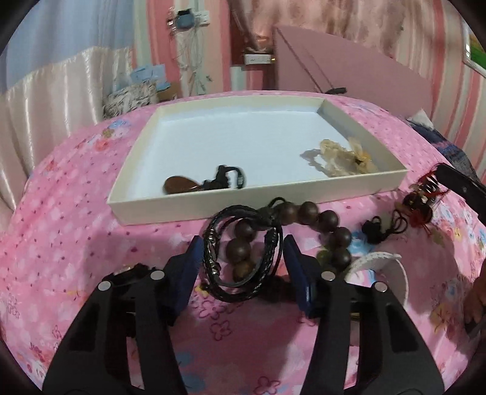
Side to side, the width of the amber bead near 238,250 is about 0.019 meters.
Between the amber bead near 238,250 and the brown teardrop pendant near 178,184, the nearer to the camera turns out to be the amber bead.
